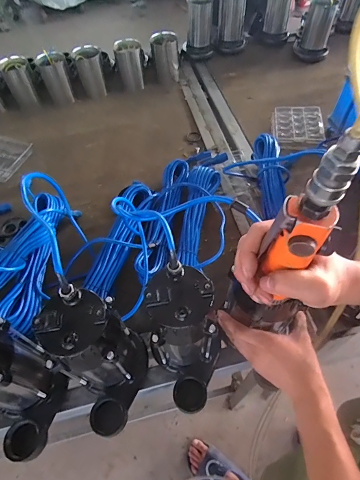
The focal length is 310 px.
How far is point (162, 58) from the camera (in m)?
1.030
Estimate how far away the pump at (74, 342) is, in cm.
44.1
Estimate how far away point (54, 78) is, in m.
0.999
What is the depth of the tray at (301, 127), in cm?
90.4
